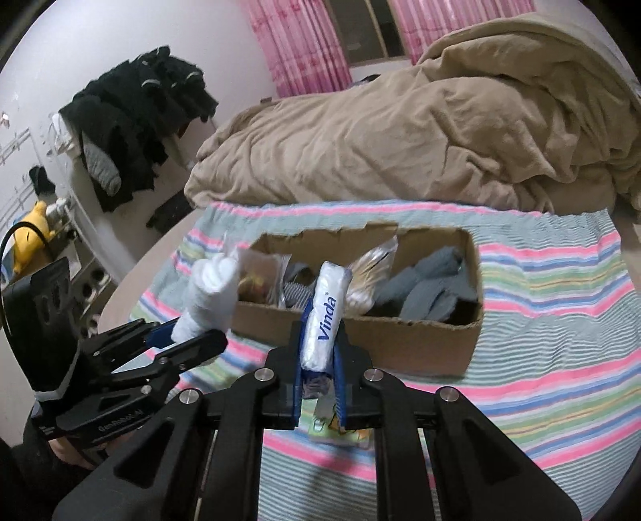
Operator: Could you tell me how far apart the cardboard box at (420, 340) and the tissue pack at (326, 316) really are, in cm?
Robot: 7.9 centimeters.
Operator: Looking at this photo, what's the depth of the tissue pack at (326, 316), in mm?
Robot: 112 millimeters.
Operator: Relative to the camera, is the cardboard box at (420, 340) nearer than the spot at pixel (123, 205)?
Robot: Yes.
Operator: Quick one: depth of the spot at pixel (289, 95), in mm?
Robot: 2404 millimeters.
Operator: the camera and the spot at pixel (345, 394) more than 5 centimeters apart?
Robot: Yes.
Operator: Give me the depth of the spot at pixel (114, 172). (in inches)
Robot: 33.8 inches.
